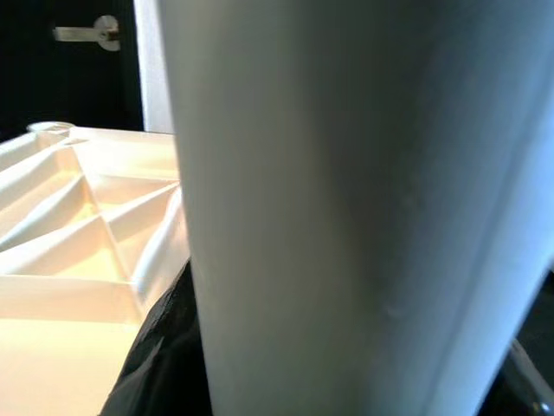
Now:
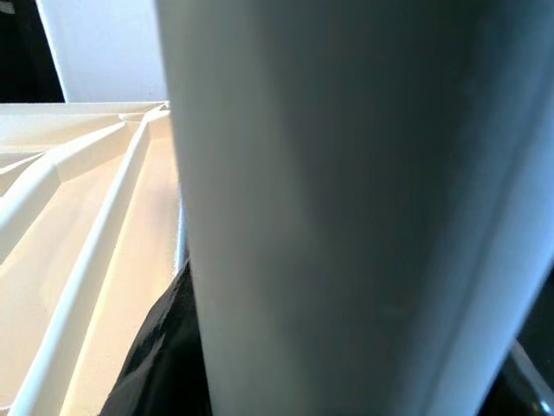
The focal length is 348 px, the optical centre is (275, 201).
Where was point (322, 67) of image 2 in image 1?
out of view
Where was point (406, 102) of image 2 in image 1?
out of view
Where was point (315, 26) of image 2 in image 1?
out of view
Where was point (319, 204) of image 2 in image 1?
out of view
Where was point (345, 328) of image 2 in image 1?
out of view
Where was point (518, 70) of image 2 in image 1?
out of view
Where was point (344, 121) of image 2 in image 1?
out of view
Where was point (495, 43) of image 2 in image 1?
out of view
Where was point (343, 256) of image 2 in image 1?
out of view
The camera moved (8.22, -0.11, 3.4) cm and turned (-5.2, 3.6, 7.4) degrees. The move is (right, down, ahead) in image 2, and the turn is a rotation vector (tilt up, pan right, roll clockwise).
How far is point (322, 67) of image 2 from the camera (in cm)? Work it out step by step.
In image 1: out of view, so can't triangulate
Estimated depth ≈ 4.0 cm
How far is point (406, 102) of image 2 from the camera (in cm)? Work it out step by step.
In image 1: out of view, so can't triangulate
Estimated depth ≈ 4.0 cm
